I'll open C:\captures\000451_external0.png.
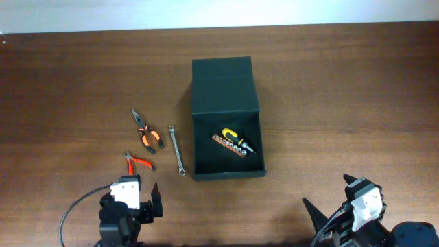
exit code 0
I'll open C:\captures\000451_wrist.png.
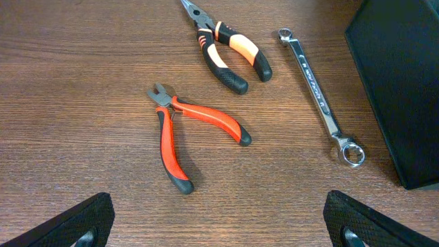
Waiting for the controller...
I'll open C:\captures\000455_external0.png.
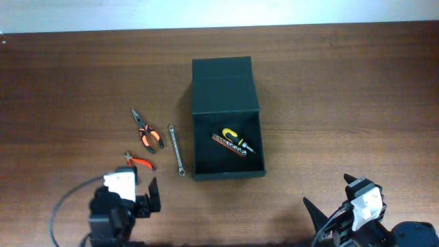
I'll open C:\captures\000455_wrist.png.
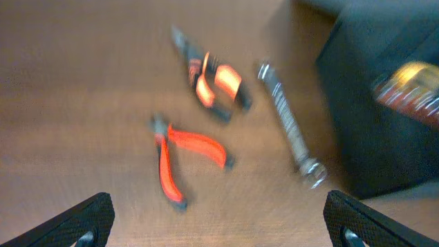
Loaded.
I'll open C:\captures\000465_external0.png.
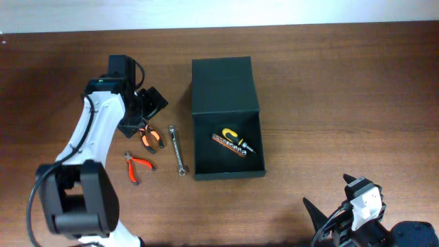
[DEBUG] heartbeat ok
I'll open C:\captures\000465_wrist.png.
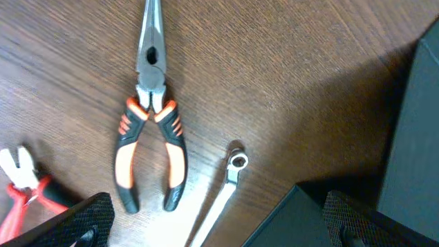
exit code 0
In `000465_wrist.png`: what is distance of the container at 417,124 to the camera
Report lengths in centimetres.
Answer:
19.4 cm.
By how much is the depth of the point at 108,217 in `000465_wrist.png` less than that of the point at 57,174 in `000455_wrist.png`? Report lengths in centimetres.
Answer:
14.5 cm.
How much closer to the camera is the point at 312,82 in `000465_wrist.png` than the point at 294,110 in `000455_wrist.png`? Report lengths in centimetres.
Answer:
8.7 cm.
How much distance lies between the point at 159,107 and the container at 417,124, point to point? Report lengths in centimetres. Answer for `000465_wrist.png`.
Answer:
21.8 cm.
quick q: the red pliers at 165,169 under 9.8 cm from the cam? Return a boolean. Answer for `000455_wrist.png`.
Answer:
False
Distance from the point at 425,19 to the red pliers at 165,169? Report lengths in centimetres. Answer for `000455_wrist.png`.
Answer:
31.9 cm.
